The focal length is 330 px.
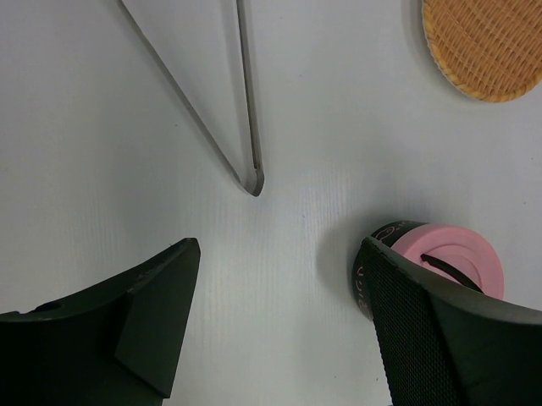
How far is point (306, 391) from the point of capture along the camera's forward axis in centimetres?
33.9

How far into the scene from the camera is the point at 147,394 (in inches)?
3.75

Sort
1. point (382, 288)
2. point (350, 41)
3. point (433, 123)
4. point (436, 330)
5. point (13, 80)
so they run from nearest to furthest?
point (436, 330), point (382, 288), point (13, 80), point (350, 41), point (433, 123)

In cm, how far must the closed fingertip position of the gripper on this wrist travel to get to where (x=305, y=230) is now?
18.1

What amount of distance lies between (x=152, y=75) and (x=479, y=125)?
349 millimetres

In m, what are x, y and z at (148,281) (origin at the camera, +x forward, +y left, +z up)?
(0.095, 0.037, -0.023)

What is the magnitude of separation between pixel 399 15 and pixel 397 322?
0.340 meters

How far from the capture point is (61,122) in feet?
0.883

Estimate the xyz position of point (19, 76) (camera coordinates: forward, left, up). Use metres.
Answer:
(0.260, 0.204, 0.101)

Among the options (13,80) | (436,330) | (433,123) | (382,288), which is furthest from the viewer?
(433,123)

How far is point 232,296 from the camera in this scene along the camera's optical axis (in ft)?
1.030

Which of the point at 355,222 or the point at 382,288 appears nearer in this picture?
the point at 382,288

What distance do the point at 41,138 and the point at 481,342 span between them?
0.317 meters

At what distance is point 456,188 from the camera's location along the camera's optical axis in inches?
14.52

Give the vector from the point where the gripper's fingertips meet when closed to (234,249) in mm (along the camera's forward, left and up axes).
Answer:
(162, 40, -24)

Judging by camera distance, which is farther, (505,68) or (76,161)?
(505,68)

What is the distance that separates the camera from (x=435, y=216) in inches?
14.36

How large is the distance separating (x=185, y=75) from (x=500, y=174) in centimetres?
36.3

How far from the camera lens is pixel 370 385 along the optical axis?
1.172 ft

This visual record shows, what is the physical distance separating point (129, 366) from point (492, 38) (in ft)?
1.462

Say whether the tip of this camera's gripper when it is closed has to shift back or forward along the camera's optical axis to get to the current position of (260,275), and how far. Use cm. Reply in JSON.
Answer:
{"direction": "forward", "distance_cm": 17.0}

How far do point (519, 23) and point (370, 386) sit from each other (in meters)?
0.431

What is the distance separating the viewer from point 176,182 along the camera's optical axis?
0.967 feet

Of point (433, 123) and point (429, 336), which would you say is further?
point (433, 123)

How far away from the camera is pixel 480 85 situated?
34.7cm

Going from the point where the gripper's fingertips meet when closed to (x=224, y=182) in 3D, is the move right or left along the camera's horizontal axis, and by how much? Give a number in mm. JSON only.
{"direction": "left", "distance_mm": 47}

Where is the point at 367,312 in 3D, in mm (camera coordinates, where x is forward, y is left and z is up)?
(334, -93, -110)
